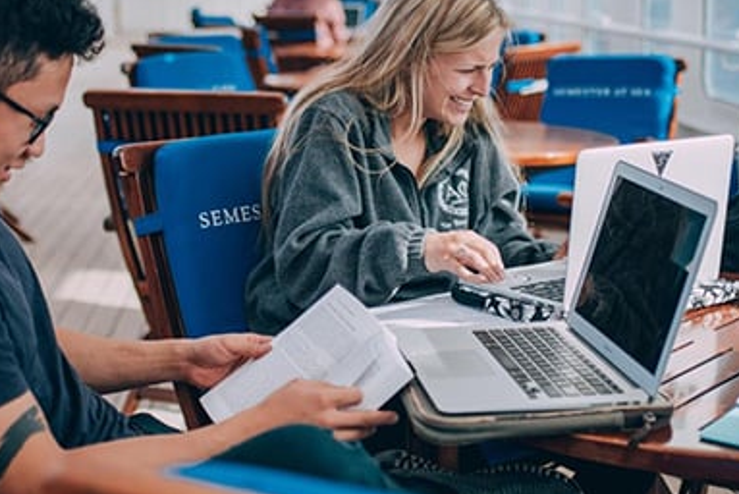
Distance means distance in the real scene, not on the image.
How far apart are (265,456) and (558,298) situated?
961 millimetres

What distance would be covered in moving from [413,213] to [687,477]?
1.01 meters

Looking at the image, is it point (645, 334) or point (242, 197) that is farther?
point (242, 197)

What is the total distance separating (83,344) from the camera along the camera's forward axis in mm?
1787

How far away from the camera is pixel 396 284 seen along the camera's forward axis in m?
1.95

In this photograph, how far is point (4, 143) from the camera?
131 cm

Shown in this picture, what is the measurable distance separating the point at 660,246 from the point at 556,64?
325 centimetres

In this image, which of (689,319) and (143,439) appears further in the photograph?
(689,319)

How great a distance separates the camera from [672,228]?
56.0 inches

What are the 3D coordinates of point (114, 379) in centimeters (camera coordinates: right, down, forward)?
(-39, 20, 177)

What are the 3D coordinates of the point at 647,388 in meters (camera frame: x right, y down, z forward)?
(0.34, 0.17, 1.41)

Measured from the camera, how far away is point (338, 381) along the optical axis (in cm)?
157

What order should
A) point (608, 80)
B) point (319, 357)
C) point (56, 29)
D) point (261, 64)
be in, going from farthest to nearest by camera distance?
point (261, 64), point (608, 80), point (319, 357), point (56, 29)

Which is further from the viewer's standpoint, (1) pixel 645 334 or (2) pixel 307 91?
(2) pixel 307 91

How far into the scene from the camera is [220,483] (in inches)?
28.9

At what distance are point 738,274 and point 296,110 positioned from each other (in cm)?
88

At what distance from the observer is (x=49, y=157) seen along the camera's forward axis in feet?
28.3

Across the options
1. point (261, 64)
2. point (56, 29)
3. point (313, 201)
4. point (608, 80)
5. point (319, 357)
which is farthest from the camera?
point (261, 64)

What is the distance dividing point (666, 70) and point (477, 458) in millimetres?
2958

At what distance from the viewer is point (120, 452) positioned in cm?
134

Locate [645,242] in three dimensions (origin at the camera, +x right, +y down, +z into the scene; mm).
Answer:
(355, -7, 1495)

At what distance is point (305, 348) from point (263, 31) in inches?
255

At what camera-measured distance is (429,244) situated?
1.91 metres
